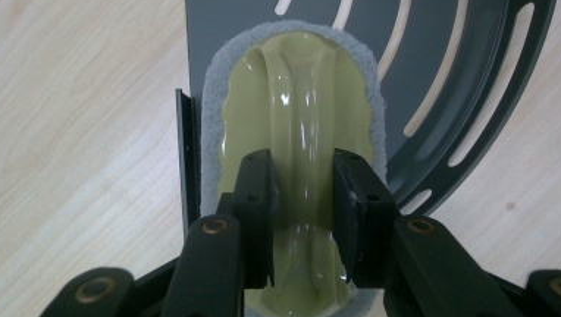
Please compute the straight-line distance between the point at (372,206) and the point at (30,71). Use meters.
0.235
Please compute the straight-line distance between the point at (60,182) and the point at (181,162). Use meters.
0.100
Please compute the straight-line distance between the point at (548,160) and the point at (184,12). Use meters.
0.275
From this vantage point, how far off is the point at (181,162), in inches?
6.9
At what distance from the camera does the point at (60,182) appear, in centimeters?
20.9
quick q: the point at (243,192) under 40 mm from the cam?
No.
